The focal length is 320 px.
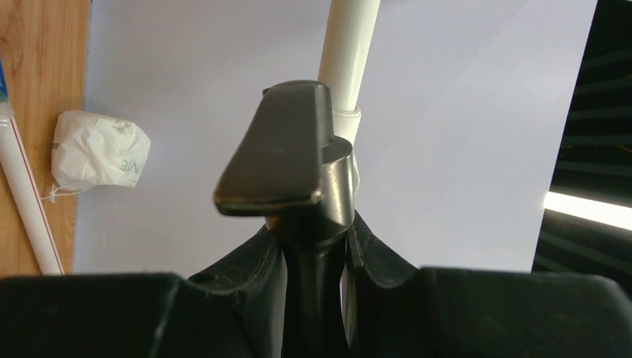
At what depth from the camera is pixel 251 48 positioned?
1.924ft

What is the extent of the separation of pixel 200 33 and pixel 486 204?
66.1cm

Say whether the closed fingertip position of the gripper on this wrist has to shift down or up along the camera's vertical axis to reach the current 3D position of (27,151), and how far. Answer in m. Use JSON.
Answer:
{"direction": "up", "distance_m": 0.053}

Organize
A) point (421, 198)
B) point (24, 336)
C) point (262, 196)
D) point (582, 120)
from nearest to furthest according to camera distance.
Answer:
point (24, 336), point (262, 196), point (421, 198), point (582, 120)

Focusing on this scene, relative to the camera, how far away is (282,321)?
0.353 feet

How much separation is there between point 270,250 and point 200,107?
556 millimetres

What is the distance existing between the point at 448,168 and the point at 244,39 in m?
0.472

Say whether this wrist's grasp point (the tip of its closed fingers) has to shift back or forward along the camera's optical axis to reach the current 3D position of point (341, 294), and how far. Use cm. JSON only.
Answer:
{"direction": "back", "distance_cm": 4.1}

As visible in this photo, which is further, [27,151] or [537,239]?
[537,239]

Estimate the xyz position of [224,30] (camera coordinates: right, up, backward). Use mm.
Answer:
(-160, 265, -577)

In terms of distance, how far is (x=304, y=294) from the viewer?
10.3cm

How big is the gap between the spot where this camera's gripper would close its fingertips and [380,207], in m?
0.527

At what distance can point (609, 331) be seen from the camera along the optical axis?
0.030m

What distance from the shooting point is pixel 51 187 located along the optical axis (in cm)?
48.7

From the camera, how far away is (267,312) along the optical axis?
8.3 cm

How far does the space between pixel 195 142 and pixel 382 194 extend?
379mm

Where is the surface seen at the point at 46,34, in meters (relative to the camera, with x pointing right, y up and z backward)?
(-0.371, 0.199, -0.441)

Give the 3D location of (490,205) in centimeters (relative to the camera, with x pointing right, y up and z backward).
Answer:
(37.7, -6.0, -67.6)

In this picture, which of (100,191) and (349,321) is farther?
(100,191)

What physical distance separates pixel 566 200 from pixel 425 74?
193.0 centimetres

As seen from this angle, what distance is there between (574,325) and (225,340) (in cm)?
5.0

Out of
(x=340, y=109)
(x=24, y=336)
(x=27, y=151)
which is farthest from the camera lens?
(x=27, y=151)

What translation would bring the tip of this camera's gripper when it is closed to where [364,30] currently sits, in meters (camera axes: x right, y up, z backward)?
(0.031, 0.090, -0.007)

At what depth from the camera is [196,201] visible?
61.4 centimetres

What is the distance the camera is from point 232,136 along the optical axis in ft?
1.986

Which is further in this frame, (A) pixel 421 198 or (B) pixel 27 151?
(A) pixel 421 198

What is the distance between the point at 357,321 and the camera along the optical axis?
73mm
